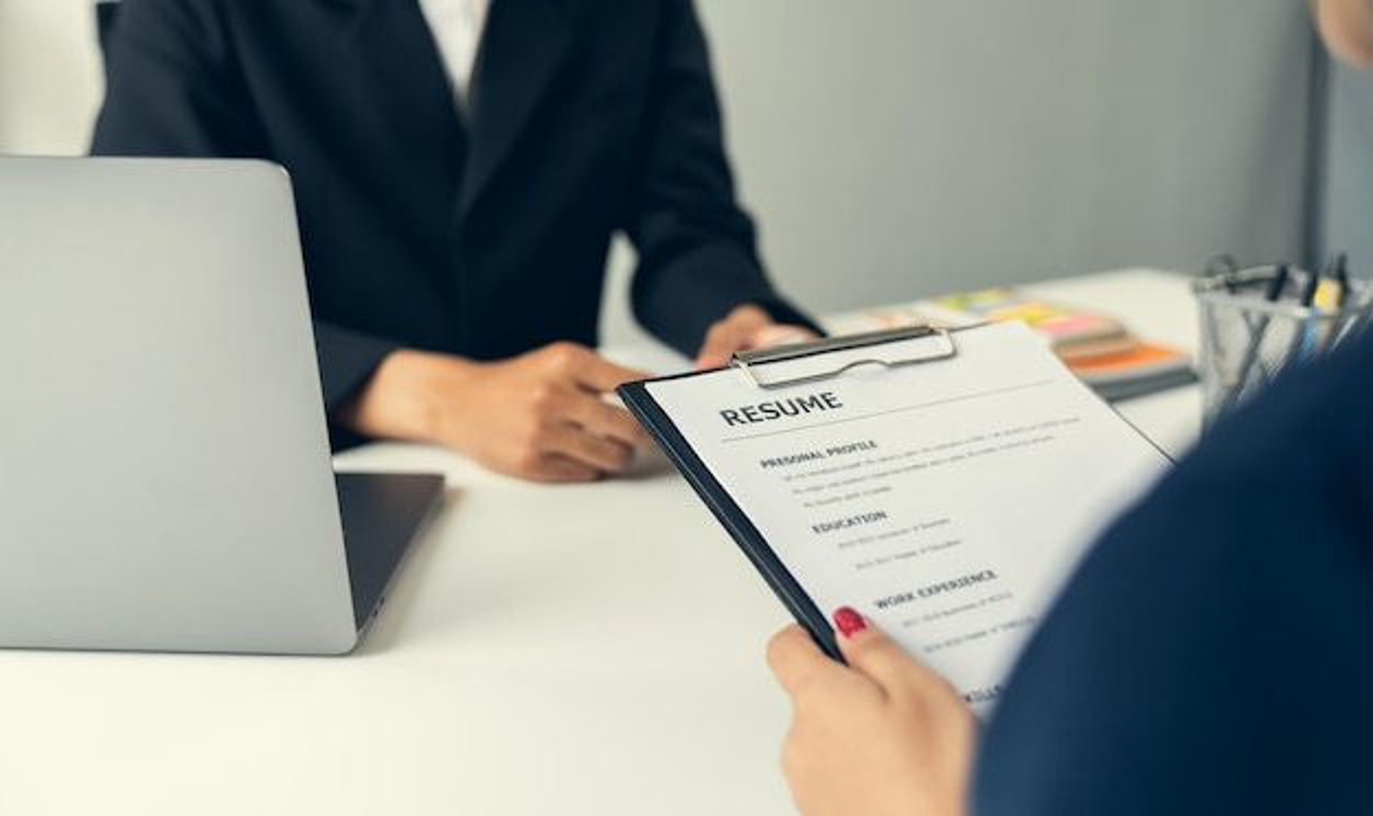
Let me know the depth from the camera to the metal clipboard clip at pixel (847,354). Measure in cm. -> About 108.5 cm
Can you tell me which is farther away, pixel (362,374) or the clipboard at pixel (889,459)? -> Pixel (362,374)
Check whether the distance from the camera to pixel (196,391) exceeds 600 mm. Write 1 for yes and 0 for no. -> 1
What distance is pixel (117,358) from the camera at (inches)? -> About 39.5 in
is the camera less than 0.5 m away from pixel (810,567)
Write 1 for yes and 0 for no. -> 0
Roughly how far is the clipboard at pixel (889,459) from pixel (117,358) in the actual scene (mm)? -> About 382 mm
